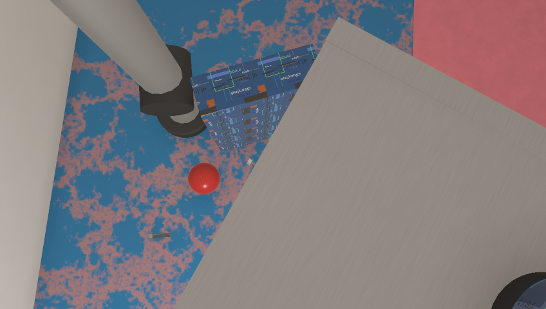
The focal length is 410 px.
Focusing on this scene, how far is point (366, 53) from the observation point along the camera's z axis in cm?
22.2

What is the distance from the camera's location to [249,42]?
34.79 inches

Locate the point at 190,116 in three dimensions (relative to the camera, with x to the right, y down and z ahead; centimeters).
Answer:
(-16.0, -7.4, 78.6)

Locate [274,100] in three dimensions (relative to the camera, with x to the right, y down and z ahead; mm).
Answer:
(2, -76, 570)

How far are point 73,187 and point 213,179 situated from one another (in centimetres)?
29.3

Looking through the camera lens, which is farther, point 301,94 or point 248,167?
point 248,167

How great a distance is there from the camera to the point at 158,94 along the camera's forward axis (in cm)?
61.9

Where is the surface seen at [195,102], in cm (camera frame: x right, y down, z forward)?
(-14.7, -9.8, 77.1)

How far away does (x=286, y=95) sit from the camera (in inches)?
22.25

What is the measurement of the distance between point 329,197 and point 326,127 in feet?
0.123

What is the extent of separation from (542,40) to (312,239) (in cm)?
215.4

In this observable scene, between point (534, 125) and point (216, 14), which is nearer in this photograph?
point (534, 125)

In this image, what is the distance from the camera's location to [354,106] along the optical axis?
21.8cm

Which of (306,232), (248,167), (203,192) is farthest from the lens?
(248,167)

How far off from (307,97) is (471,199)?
0.101 meters

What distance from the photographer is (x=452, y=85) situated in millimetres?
221

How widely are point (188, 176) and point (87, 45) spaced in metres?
0.369

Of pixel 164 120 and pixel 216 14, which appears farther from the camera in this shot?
pixel 216 14

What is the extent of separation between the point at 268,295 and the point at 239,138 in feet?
1.852

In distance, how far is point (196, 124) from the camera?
817 millimetres

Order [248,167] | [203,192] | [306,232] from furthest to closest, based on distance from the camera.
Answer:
[248,167] > [203,192] > [306,232]

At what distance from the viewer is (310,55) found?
556 mm

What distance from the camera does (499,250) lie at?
0.687 feet
